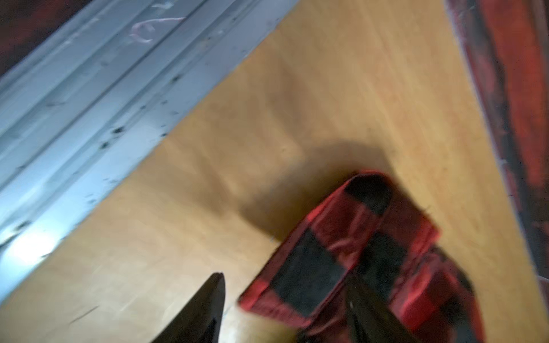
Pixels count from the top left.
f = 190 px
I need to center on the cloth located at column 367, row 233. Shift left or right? Right
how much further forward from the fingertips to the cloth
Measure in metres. About 0.050 m
